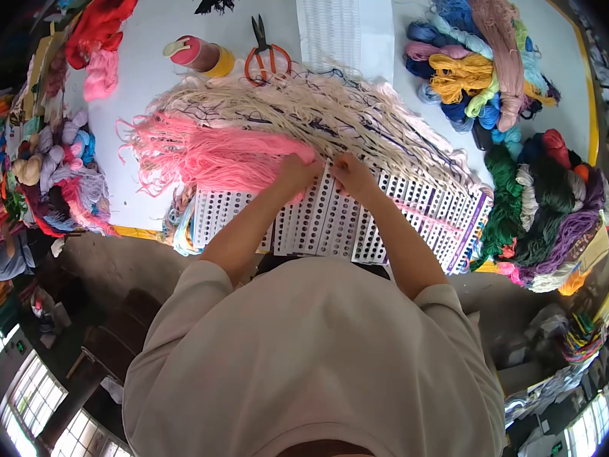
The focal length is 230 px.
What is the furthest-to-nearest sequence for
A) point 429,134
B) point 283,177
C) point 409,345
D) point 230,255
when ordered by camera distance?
point 429,134, point 283,177, point 230,255, point 409,345

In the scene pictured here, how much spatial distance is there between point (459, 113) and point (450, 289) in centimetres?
40.0

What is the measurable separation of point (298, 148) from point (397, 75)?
1.033ft

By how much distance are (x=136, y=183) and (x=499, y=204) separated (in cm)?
112.4

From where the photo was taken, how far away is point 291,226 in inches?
21.08

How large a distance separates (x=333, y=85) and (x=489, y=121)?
38.1 cm

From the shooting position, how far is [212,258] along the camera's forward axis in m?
0.36

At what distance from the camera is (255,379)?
166 mm

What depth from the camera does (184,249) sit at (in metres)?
0.64

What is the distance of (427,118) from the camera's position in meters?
0.47

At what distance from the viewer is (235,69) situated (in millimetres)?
459

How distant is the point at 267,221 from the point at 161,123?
43.5 cm

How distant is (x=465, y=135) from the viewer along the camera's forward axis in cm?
45.4

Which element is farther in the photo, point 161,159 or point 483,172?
point 161,159

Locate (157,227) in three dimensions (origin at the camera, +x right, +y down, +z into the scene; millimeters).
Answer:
(-509, -10, 695)

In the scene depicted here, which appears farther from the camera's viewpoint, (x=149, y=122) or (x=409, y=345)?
(x=149, y=122)

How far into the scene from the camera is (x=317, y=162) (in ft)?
1.57

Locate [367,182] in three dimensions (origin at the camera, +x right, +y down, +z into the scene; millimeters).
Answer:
(118, -87, 421)

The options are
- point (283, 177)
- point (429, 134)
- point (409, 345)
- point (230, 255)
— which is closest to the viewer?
point (409, 345)

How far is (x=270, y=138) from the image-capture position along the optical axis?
0.49 metres

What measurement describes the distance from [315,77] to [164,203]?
1.885 ft

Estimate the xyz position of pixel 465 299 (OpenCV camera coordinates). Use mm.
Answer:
(1326, 574, 1526)
